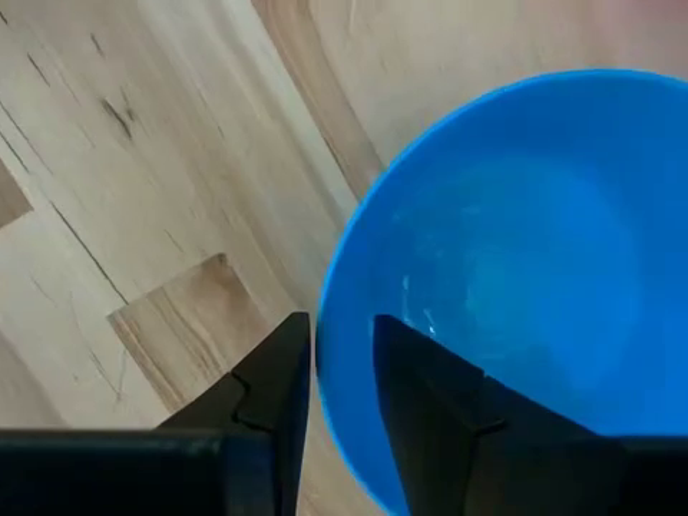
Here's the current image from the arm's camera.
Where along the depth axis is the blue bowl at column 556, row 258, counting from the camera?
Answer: Approx. 153 mm
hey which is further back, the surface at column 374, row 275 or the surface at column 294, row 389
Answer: The surface at column 374, row 275
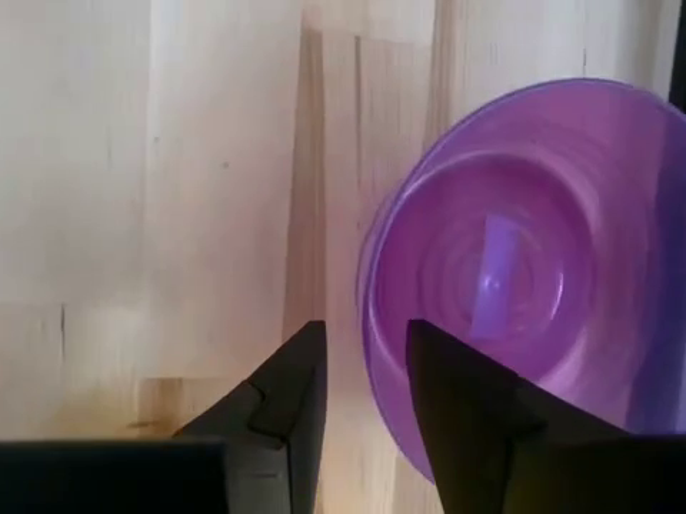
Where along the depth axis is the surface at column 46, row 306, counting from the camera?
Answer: Approx. 134 mm
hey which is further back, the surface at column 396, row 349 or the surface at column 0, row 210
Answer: The surface at column 396, row 349
